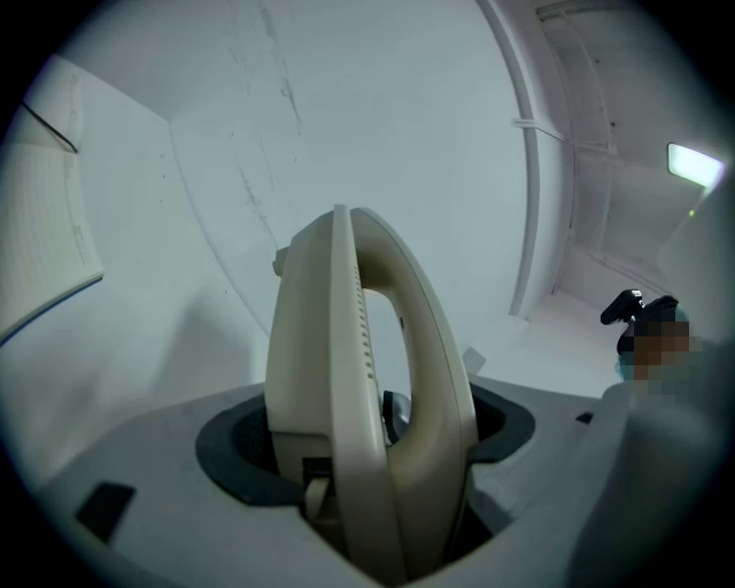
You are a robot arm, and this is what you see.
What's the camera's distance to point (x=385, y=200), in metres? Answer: The camera is 0.435 m from point (x=385, y=200).
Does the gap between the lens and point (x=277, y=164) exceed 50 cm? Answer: no
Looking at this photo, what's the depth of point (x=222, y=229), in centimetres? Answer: I'd estimate 31.0 cm.
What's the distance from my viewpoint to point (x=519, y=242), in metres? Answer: Roughly 0.803 m from the viewpoint.
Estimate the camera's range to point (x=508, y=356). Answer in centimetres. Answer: I'd estimate 100.2 cm.
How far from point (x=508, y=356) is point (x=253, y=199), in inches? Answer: Somewhere around 62.1 in.
